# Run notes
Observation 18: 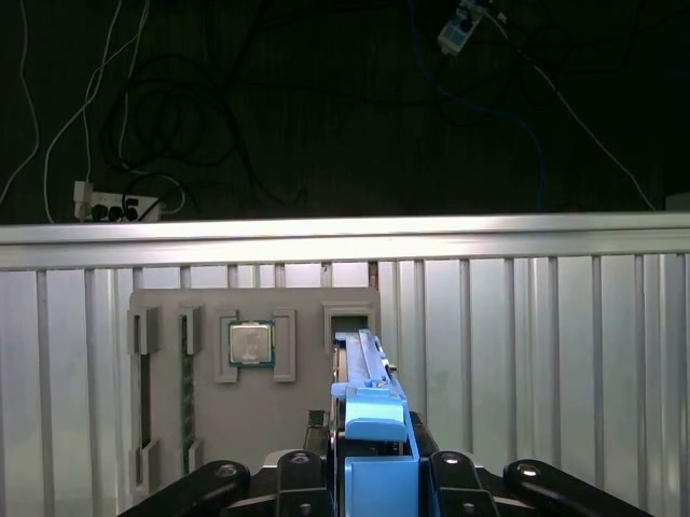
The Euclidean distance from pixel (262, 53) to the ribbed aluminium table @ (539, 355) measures 111.8 cm.
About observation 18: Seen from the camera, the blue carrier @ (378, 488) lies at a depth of 10.9 cm.
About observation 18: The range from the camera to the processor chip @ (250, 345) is 34.2 cm.
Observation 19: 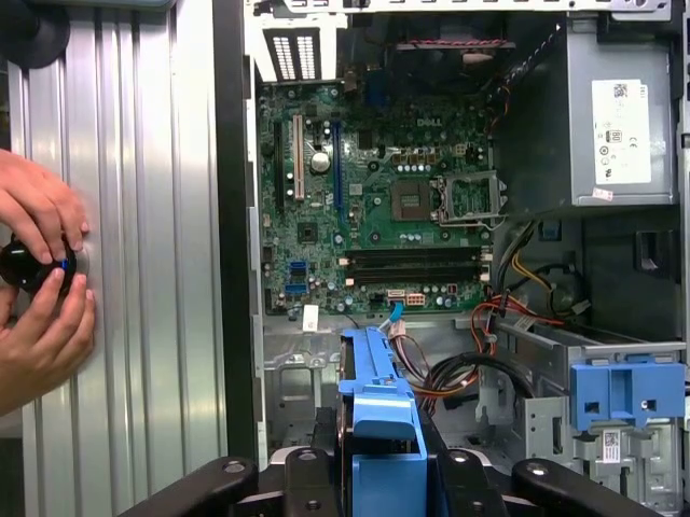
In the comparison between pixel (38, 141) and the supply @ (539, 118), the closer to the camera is the supply @ (539, 118).
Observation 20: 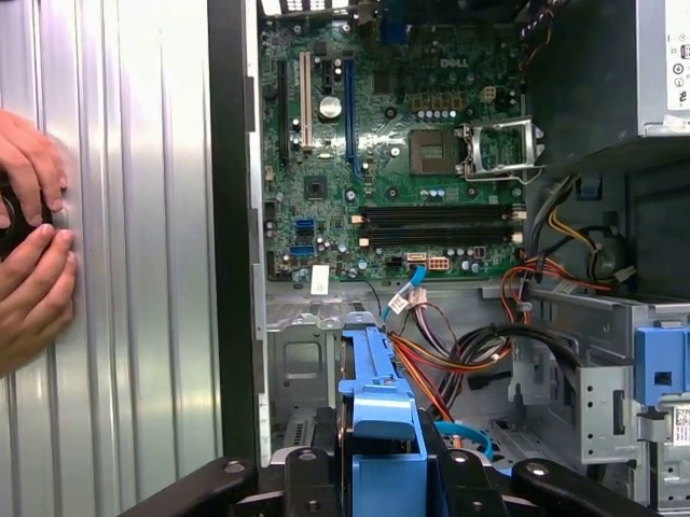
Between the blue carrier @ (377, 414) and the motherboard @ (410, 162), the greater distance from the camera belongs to the motherboard.
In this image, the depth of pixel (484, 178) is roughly 39.9 cm.
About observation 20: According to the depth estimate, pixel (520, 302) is 37.9 cm from the camera.
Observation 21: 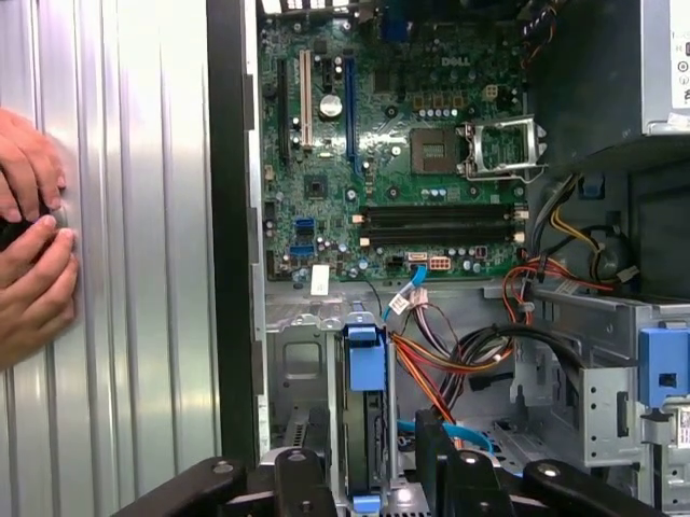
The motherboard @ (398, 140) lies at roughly 39.3 cm from the camera.
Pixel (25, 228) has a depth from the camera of 36.7 cm.
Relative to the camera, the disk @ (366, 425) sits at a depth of 26.4 cm.
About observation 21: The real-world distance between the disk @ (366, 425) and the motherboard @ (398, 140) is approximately 25.3 cm.
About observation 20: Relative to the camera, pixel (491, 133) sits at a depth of 39.7 cm.
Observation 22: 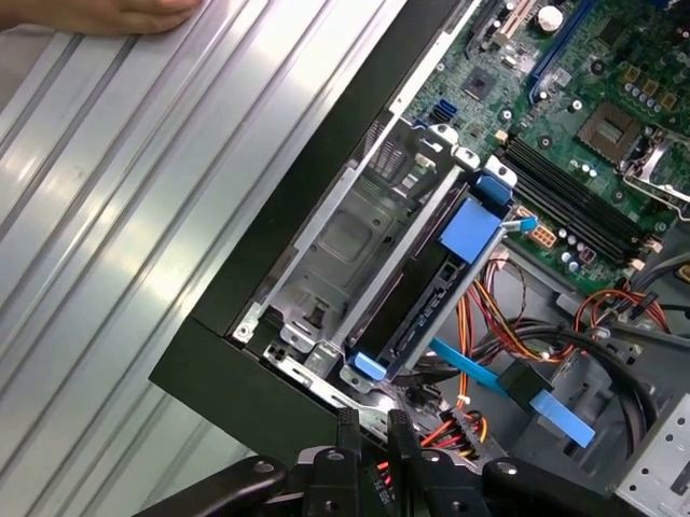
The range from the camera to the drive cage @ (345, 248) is 36.7 cm.
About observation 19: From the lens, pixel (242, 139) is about 29.4 cm away.
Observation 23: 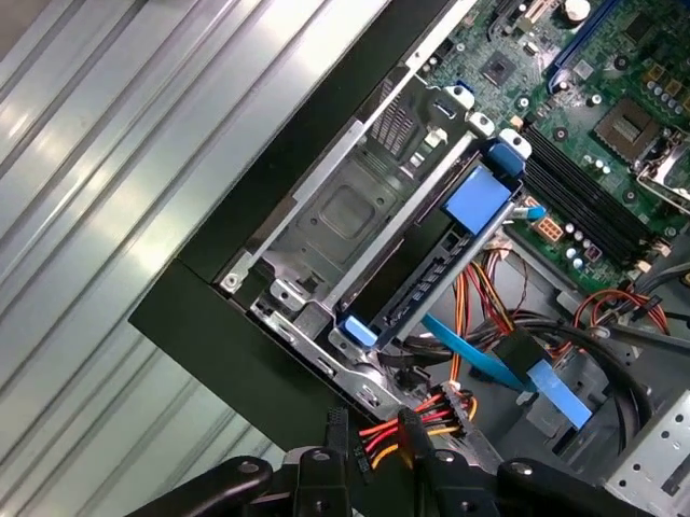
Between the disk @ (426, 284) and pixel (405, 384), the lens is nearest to the disk @ (426, 284).
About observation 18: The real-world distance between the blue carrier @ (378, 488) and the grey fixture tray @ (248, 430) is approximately 27.0 cm.
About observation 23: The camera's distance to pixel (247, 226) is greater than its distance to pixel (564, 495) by 9.1 cm.
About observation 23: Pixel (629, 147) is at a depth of 34.1 cm.
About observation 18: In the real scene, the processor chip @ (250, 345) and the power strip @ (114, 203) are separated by 101.5 cm, point to point.
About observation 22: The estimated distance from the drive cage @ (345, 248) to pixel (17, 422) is 32.6 cm.
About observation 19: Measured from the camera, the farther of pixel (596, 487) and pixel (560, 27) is pixel (560, 27).
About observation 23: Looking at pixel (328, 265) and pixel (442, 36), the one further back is pixel (328, 265).
